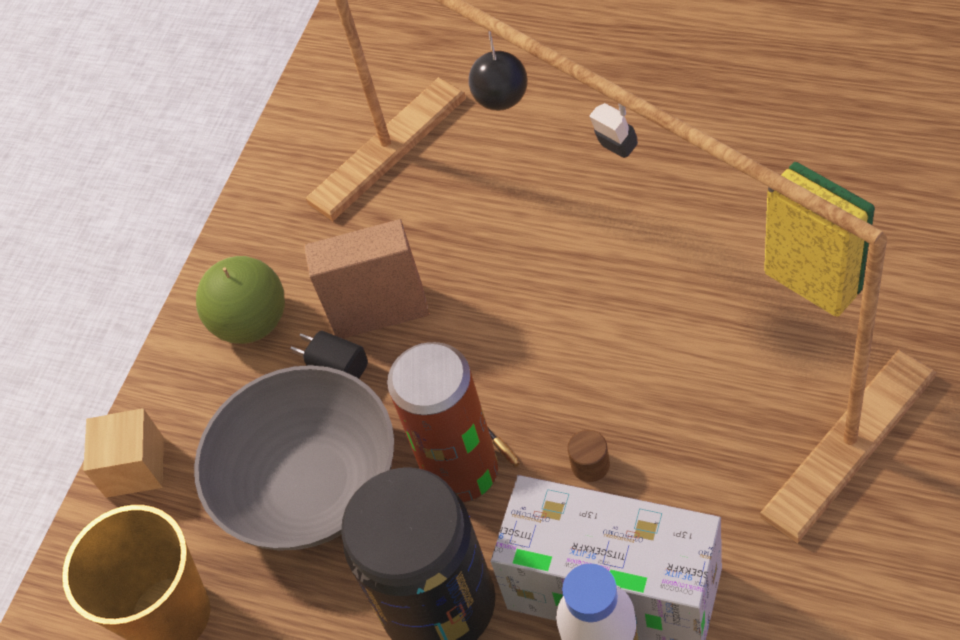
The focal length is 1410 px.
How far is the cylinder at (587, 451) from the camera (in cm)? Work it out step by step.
True span ≈ 3.6 cm
Edge pixels: (584, 430), (593, 481)
Apparent span = √((593 − 584)² + (481 − 430)²) = 52 px
Distance = focal length × true span ÷ apparent span = 1410 × 3.6 ÷ 52 = 97.6 cm
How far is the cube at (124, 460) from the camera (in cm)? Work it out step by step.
True span ≈ 5.9 cm
Edge pixels: (116, 413), (130, 492)
Apparent span = √((130 − 116)² + (492 − 413)²) = 80 px
Distance = focal length × true span ÷ apparent span = 1410 × 5.9 ÷ 80 = 104.0 cm
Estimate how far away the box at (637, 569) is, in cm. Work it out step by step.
True span ≈ 14.0 cm
Edge pixels: (497, 540), (717, 586)
Apparent span = √((717 − 497)² + (586 − 540)²) = 225 px
Distance = focal length × true span ÷ apparent span = 1410 × 14.0 ÷ 225 = 87.7 cm
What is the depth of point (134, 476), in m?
1.007
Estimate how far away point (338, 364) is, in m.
1.028
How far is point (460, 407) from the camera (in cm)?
88.2
